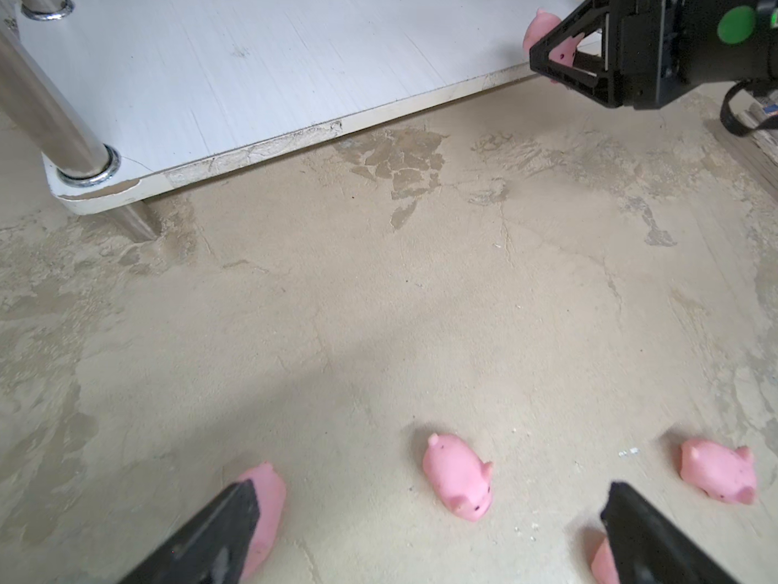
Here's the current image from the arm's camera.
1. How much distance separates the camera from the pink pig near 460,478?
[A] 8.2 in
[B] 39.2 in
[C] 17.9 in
[A]
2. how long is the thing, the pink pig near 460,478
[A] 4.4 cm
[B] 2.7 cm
[A]
